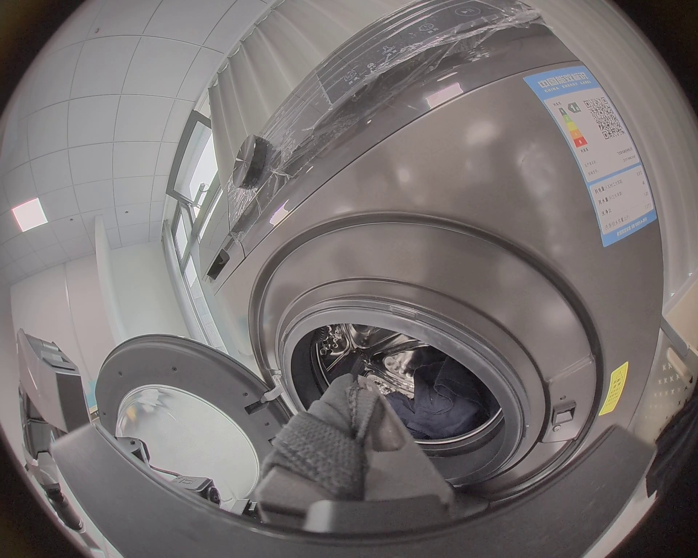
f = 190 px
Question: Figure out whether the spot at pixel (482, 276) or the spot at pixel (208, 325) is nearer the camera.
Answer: the spot at pixel (482, 276)

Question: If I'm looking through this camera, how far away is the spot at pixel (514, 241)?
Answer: 8.6 centimetres

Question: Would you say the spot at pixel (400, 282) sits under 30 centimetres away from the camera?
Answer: yep

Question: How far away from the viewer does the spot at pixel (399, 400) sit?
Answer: 42.3 centimetres

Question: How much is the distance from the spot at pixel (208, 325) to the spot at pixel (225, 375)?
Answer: 313.0 centimetres

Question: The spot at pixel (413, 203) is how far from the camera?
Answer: 11.0 centimetres

